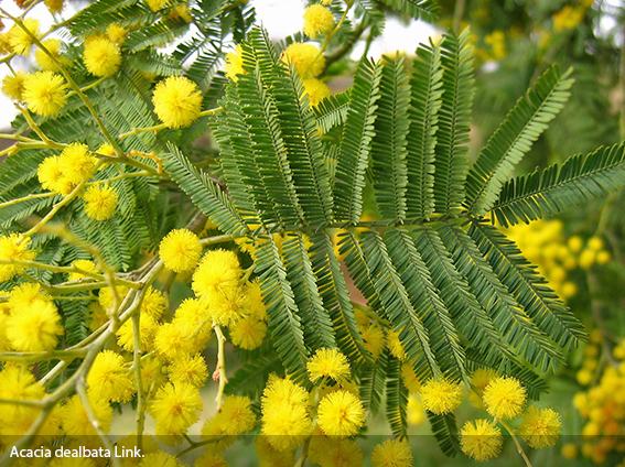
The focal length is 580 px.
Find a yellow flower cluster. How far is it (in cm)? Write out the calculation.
Pixel: (558, 252)
Endpoints: (506, 229), (604, 263)
Size in the image = sqrt((604 - 506)^2 + (263 - 229)^2) = 104 px
Actual size ≈ 3.5 cm
Distance from the camera = focal length * actual size / size in the image = 580 * 3.5 / 104 = 19.5 cm
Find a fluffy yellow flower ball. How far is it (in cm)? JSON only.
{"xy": [34, 327], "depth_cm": 7.2}
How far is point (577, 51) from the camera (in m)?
0.200
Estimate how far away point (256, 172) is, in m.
0.089
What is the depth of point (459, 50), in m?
0.085
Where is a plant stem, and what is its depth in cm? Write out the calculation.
Pixel: (219, 366)
Endpoints: (216, 323), (219, 411)
Size in the image = sqrt((219 - 216)^2 + (411 - 323)^2) = 88 px
Actual size ≈ 1.3 cm
Distance from the camera = focal length * actual size / size in the image = 580 * 1.3 / 88 = 8.6 cm
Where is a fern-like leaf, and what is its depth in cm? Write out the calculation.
Pixel: (515, 139)
Endpoints: (467, 208), (569, 69)
Size in the image = sqrt((569 - 467)^2 + (208 - 69)^2) = 172 px
Actual size ≈ 2.7 cm
Distance from the camera = focal length * actual size / size in the image = 580 * 2.7 / 172 = 9.1 cm
